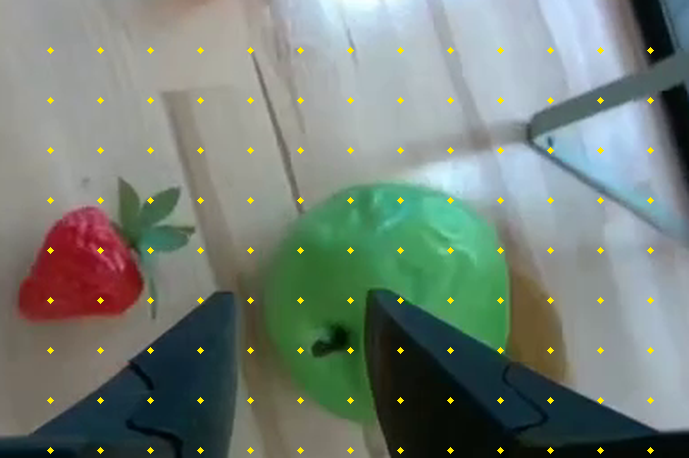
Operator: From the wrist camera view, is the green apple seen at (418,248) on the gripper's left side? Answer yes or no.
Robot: No.
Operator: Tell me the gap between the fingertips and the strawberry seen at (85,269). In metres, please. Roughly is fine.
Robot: Distance is 0.07 m.
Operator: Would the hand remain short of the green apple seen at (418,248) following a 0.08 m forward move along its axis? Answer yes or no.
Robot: No.
